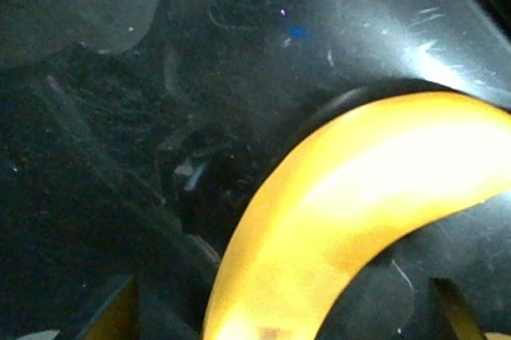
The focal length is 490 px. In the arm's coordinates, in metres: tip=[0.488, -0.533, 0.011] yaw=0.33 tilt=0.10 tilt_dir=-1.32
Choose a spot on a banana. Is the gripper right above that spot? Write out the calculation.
Banana: at (403, 161)
Going straight down, the gripper lands at: (282, 311)
Offset right in the image ≈ 0.035 m
Offset up in the image ≈ 0.059 m
Image right, in the arm's axes = (cos(yaw), sin(yaw)) = (cos(0.33), sin(0.33)) = (0.946, 0.324)
Image up, in the arm's axes = (-sin(yaw), cos(yaw)) = (-0.324, 0.946)
Move = offset right × image right + offset up × image up = 0.035 × (0.946, 0.324) + 0.059 × (-0.324, 0.946) = (0.014, 0.067) m
Target = tip + move = (0.488, -0.533) + (0.014, 0.067) = (0.502, -0.466) m
Length of the move = √(0.014² + 0.067²) = 0.068 m
Lined up (within 0.02 m)? 0.068 ≥ 0.02, so no
